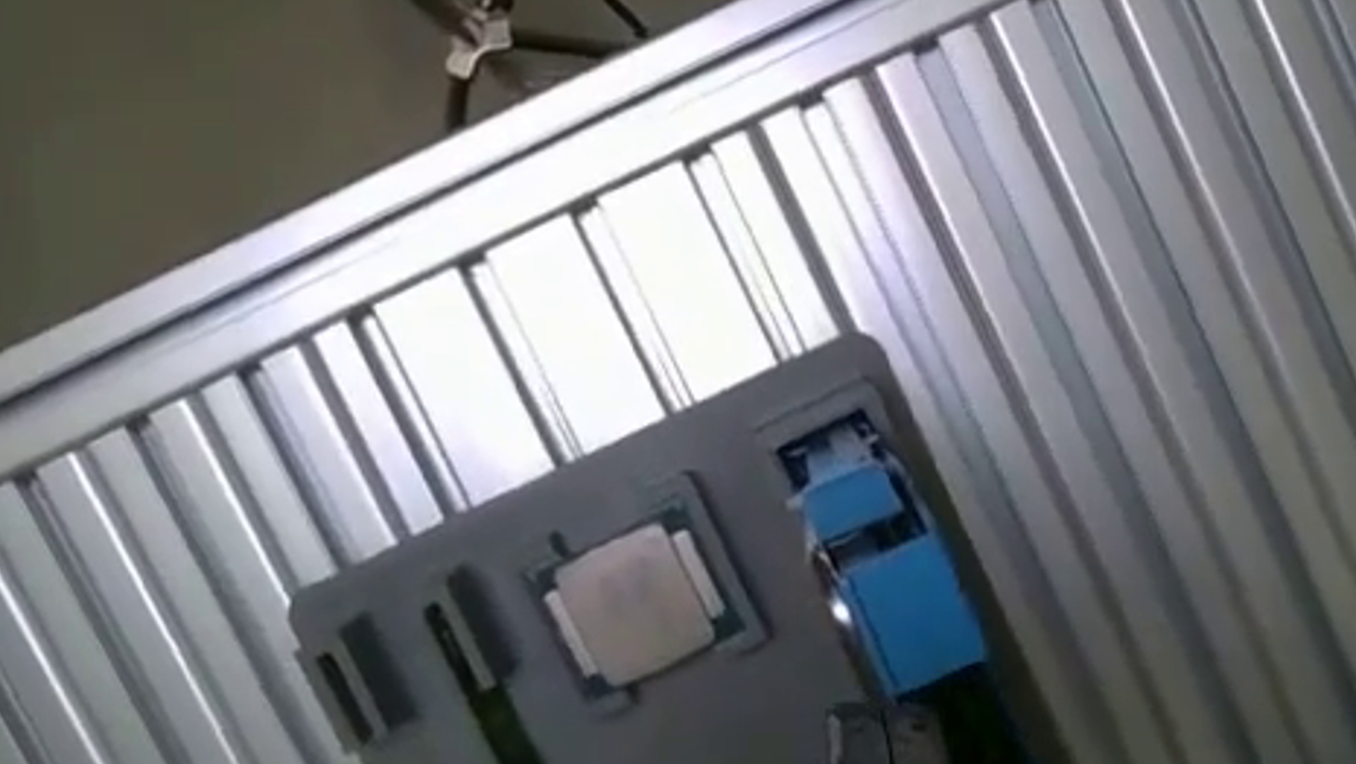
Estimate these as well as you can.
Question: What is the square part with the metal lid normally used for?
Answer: It looks like a computer processor, which is used to carry out a computer's instructions.

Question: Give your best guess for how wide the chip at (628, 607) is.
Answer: It measures about 1.7 inches.

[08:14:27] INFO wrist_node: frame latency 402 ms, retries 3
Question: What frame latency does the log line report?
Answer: The log line reports a frame latency of 402 ms.

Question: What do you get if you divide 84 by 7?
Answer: 84 divided by 7 is 12.

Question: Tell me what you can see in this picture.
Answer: A grey holder with a square metal-topped computer chip, a bright blue part and some narrow slots sits on a shiny ridged metal surface, with some dark cables beyond its edge.

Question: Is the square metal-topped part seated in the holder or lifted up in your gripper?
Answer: It is seated in the holder.

